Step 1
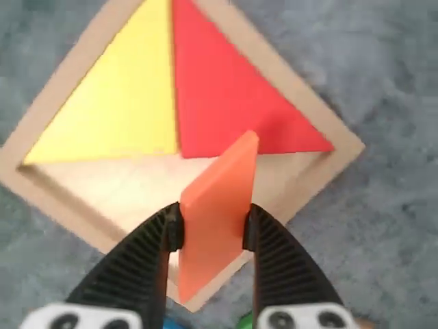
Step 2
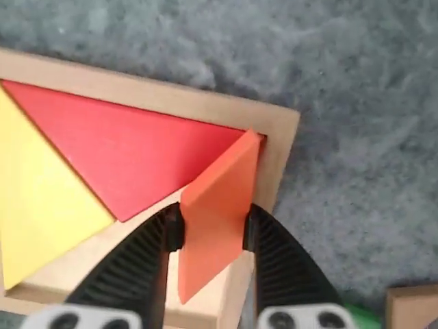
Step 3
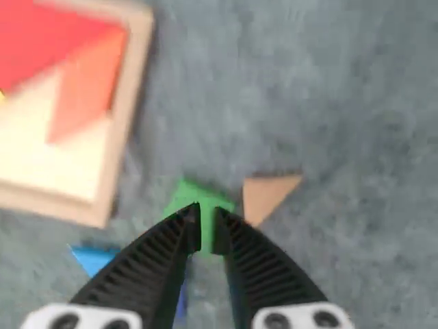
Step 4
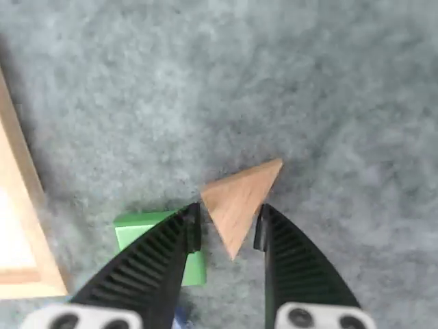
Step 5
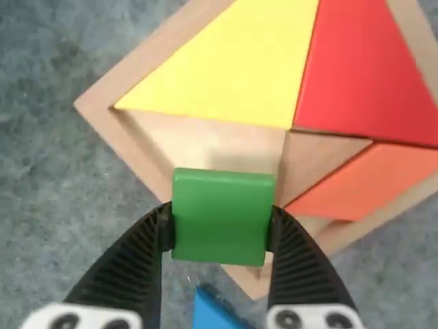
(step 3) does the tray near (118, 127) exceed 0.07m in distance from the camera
yes

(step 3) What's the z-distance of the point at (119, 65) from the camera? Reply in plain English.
Estimated at 0.158m.

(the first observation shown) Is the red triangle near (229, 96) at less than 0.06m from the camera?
no

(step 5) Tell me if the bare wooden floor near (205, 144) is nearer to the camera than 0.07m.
no

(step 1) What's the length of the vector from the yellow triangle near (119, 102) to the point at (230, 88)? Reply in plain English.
Looks like 0.047m.

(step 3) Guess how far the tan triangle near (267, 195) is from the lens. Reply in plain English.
The camera is 0.175m from the tan triangle near (267, 195).

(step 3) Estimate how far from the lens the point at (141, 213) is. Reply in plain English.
0.183m or so.

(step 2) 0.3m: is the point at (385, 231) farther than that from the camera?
no

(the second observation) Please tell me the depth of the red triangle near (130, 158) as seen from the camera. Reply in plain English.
Looks like 0.122m.

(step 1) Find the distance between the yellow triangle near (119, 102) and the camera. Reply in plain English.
Somewhere near 0.133m.

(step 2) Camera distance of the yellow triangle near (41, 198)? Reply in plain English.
Roughly 0.129m.

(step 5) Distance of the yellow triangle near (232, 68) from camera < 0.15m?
yes

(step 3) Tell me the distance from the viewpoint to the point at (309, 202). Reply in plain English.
The camera is 0.184m from the point at (309, 202).

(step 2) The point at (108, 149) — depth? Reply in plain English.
About 0.121m.

